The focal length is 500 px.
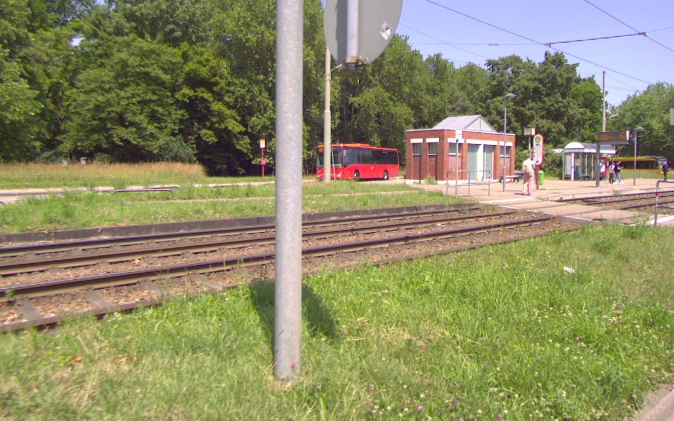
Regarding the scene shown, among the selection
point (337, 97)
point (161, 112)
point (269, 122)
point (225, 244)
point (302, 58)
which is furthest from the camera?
point (337, 97)

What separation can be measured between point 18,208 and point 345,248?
665 centimetres

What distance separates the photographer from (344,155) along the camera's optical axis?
40084 millimetres

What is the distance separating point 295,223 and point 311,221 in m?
0.54

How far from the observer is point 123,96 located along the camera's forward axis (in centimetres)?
4042

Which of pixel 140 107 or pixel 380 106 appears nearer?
pixel 140 107

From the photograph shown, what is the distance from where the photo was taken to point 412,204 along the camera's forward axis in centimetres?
1569

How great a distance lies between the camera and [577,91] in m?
71.2

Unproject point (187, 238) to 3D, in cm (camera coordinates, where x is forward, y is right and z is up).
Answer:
(971, -289, -51)

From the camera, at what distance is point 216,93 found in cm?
4552

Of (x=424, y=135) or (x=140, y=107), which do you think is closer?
(x=424, y=135)

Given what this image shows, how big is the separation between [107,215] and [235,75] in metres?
39.5

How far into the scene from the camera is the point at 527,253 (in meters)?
6.26

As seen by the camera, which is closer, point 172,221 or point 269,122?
point 172,221

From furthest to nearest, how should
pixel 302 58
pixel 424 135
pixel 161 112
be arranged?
pixel 161 112
pixel 424 135
pixel 302 58

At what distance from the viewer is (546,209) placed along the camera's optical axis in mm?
14648

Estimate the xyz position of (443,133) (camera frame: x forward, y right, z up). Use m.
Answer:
(30.24, 6.42, 4.46)

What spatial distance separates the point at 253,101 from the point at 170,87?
26.2ft

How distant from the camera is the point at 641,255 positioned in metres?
6.37

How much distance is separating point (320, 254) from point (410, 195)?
29.1 ft

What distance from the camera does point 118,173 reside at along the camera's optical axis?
93.0ft

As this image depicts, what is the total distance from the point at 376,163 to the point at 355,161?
400cm

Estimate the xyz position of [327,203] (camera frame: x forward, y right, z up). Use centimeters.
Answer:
(1398, -28, 19)
